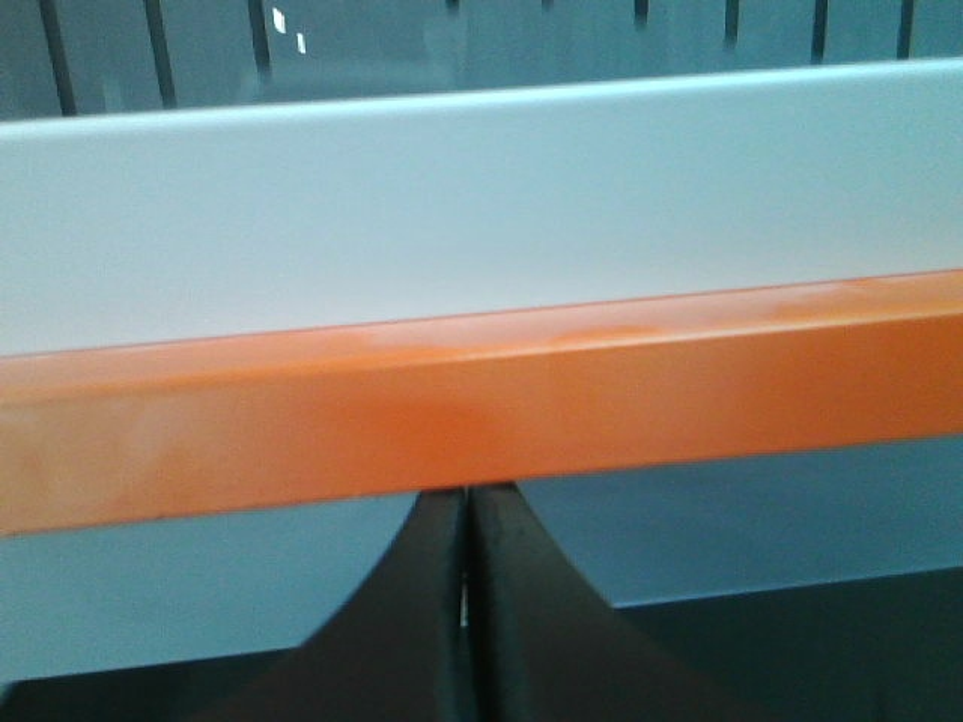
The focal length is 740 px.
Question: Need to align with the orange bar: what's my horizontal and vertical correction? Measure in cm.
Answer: left 3.2 cm, up 1.4 cm

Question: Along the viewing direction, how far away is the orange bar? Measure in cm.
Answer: 11.9 cm

